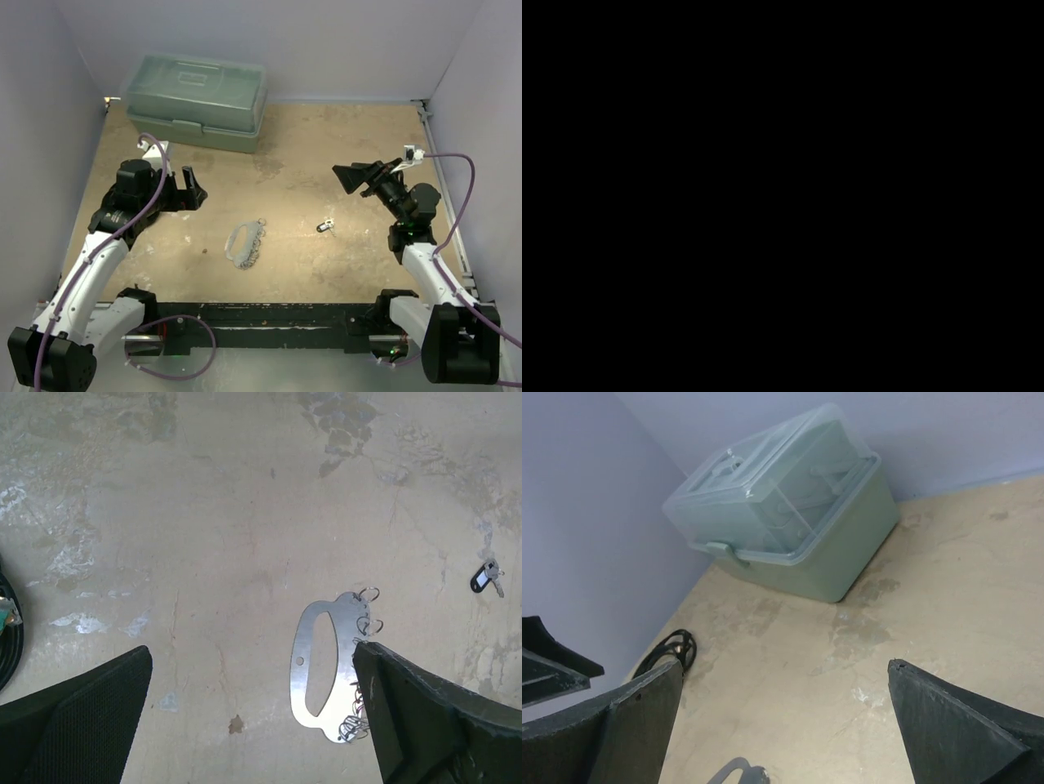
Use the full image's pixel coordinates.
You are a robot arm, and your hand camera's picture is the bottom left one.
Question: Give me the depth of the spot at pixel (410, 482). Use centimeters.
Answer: Depth: 40.5 cm.

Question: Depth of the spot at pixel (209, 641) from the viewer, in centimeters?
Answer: Its depth is about 31.4 cm.

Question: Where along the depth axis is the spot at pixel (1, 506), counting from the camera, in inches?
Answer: Somewhere near 10.8 in.

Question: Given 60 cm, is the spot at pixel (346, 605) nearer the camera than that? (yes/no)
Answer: yes

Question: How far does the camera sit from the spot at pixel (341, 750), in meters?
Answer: Depth: 0.345 m.

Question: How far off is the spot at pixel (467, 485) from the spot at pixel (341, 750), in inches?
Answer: Around 14.2 in, point to point.

